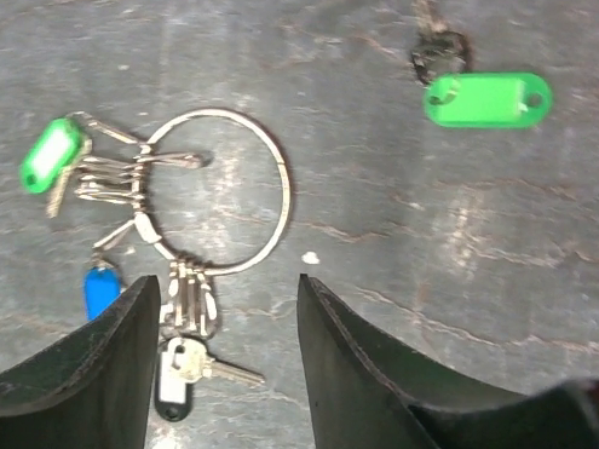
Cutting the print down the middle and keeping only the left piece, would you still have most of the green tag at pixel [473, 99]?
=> No.
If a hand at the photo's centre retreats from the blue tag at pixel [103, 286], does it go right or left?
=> Right.
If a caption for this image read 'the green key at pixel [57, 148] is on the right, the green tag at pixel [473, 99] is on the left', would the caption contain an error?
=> Yes.
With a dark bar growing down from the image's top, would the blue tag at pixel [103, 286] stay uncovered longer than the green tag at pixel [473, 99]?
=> Yes.
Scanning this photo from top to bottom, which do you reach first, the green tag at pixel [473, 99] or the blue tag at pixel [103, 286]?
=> The green tag.
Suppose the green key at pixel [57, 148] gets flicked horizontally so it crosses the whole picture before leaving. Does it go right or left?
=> Right.
